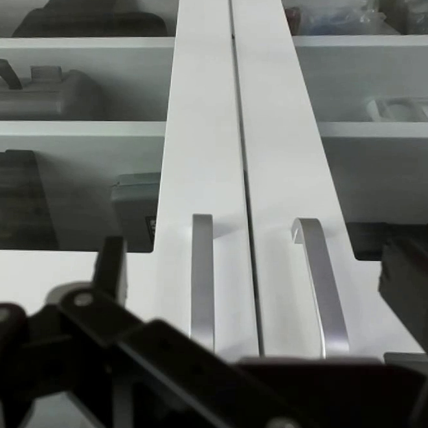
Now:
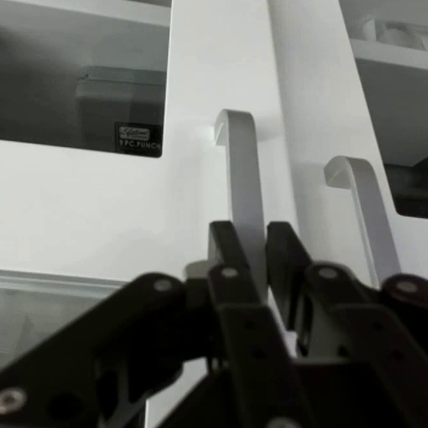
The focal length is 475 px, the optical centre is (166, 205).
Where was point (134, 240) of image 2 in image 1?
[133, 299]
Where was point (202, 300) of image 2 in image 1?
on the gripper
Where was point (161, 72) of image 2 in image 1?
hidden
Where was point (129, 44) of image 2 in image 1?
[149, 154]
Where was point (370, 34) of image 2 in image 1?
[373, 111]
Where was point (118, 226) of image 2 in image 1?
hidden
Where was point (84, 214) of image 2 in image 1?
hidden
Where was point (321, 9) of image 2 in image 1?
[292, 106]
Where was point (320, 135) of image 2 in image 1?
[288, 205]
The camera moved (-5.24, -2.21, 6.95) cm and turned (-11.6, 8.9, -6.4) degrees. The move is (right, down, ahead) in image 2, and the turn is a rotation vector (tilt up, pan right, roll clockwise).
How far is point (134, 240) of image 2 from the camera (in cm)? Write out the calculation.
Same point in image 1: (133, 299)
Lens distortion: small
Without the rotation = (133, 299) rotated by (11.6, -8.9, 6.4) degrees = (54, 194)
Parallax in x = 54 - 134 = -80 px
Pixels from centre = 54 - 166 = -112 px
Depth = (focal length * move right - pixels from centre * move ahead) / parallax = (475 * (-5.24) - (-112) * 6.95) / (-80) = (-2489 - (-778.4)) / (-80) = -1710.6 / (-80) = 21.4 cm
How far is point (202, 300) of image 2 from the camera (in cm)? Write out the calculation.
Same point in image 1: it moves with the camera, so can't triangulate
Estimated depth ~ 12.3 cm
